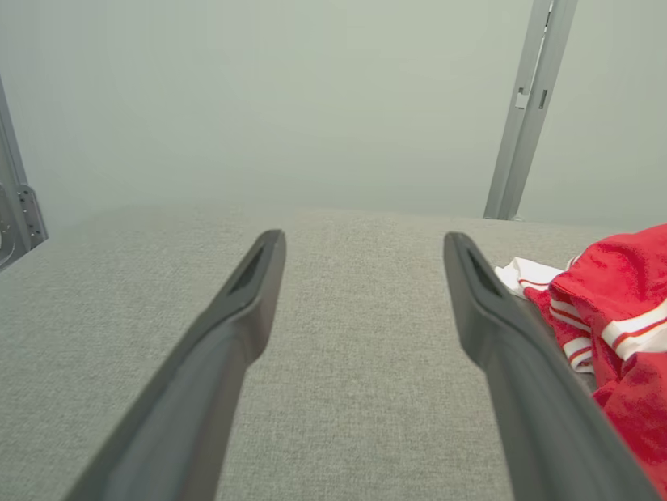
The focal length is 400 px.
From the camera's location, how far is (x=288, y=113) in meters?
0.736

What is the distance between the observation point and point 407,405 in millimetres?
250

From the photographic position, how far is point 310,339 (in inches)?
11.55

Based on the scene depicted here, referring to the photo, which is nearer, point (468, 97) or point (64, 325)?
point (64, 325)

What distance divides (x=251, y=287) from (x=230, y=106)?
729 millimetres

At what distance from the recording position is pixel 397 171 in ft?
2.556

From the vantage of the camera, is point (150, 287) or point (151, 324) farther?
point (150, 287)

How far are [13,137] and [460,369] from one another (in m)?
0.963

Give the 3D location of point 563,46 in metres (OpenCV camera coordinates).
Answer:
(0.408, -0.361, 0.647)

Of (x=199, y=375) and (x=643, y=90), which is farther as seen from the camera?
(x=643, y=90)

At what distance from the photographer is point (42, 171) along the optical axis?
0.828 m

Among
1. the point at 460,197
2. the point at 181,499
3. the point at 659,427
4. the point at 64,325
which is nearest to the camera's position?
the point at 181,499

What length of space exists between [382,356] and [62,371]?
0.706 ft

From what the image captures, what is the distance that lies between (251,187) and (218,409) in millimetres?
779

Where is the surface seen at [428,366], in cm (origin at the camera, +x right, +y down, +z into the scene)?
(6.7, 8.0, 27.6)

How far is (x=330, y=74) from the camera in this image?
694 mm

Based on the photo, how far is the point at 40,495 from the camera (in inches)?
8.01

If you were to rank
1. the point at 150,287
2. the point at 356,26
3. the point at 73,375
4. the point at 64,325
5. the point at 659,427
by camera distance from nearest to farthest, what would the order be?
the point at 659,427 → the point at 73,375 → the point at 64,325 → the point at 150,287 → the point at 356,26

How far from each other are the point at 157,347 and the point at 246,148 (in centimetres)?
56.3

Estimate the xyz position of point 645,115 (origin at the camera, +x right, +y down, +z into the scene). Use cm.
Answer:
(59.6, -25.6, 69.3)

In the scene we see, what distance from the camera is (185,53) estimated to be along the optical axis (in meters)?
0.692

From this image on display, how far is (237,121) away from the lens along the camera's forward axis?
749 mm

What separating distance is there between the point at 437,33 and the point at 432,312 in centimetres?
54.6
